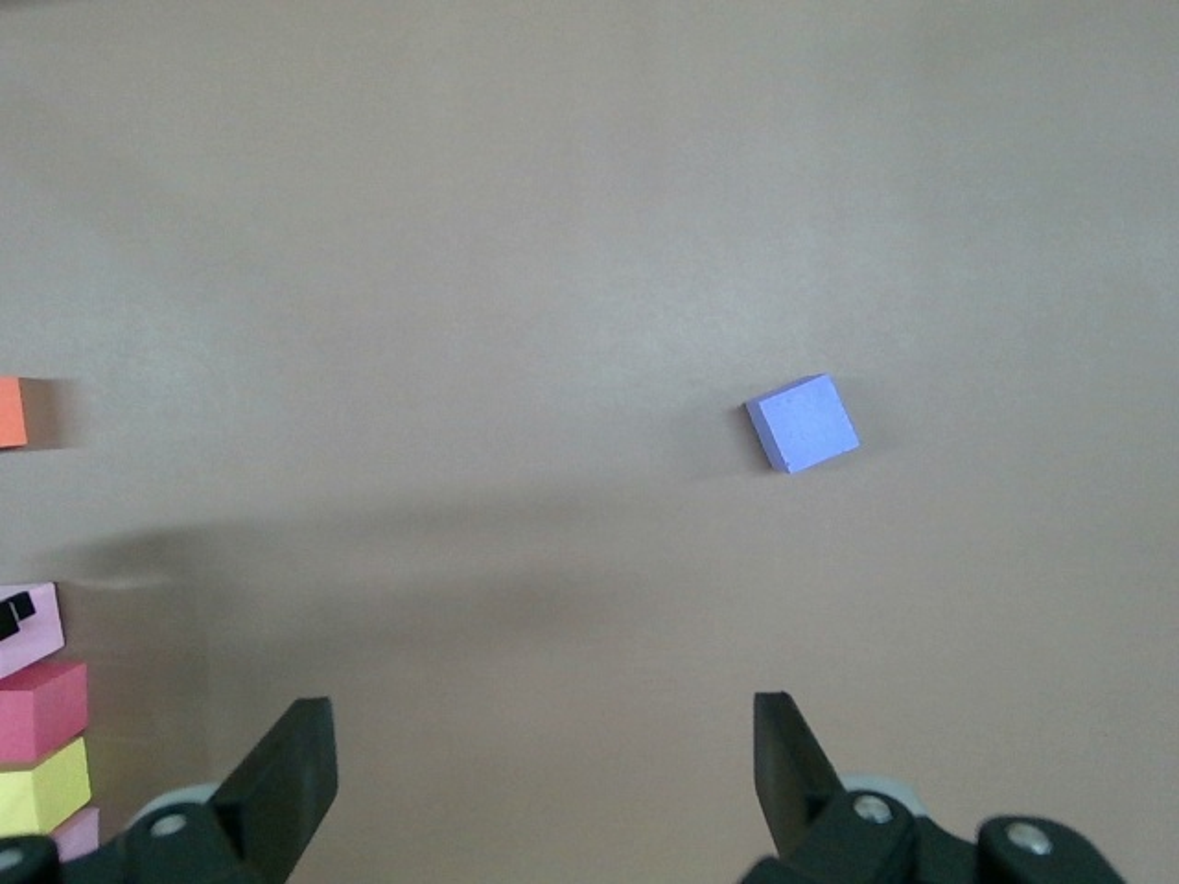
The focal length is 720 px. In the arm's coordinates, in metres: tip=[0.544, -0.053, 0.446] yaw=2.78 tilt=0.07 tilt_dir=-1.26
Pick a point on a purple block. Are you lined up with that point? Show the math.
Purple block: at (804, 428)
Spot straight below the gripper: (599, 482)
Error right in the picture ~ 0.159 m
Error up in the picture ~ 0.046 m
Picture right, in the arm's axes = (cos(yaw), sin(yaw)) = (cos(2.78), sin(2.78)) = (-0.935, 0.354)
Picture up, in the arm's axes = (-sin(yaw), cos(yaw)) = (-0.354, -0.935)
Move = error right * picture right + error up * picture up = 0.159 * (-0.935, 0.354) + 0.046 * (-0.354, -0.935) = (-0.165, 0.013) m
New position = tip + move = (0.544, -0.053) + (-0.165, 0.013) = (0.379, -0.040) m
Distance to move = sqrt((-0.165)**2 + 0.013**2) = 0.166 m
Lined up (within 0.02 m)? 0.166 >= 0.02, so no
